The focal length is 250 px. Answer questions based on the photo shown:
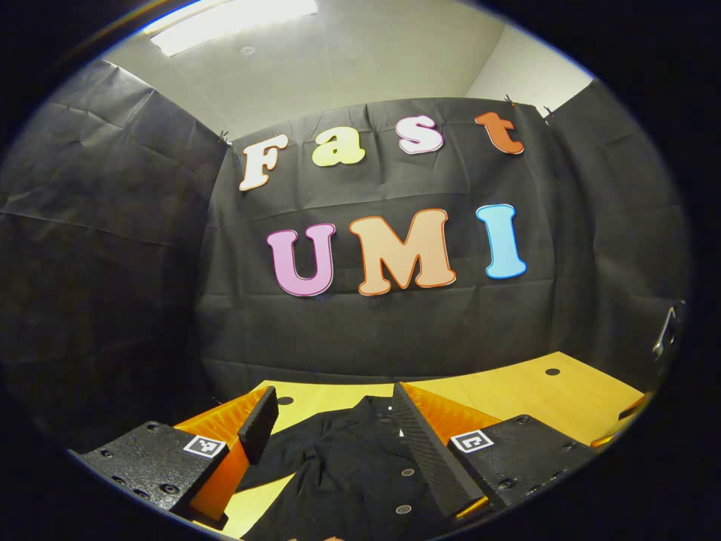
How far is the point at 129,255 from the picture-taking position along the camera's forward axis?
49.0 centimetres

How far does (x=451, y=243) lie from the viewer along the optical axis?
757 millimetres

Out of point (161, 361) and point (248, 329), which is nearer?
point (161, 361)

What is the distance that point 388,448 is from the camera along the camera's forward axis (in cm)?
32.4

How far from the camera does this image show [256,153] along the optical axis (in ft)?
3.28

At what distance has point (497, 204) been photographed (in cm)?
72.2

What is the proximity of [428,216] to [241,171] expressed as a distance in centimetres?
93.8

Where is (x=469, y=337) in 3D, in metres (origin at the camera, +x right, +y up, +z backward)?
(0.386, -0.261, -0.746)

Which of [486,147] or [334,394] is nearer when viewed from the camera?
[334,394]

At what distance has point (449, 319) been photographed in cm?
75.9

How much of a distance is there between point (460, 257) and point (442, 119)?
648 mm

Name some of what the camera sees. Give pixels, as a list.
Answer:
- ceiling light panel [234,22]

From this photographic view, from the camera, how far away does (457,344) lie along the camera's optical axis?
29.71 inches

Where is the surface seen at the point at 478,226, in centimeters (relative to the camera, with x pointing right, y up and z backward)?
(41.1, 17.0, -74.0)

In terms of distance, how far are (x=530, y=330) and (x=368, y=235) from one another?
706 millimetres

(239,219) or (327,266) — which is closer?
(327,266)

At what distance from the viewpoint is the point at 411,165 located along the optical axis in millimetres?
798

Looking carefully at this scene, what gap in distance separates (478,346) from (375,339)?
374 millimetres
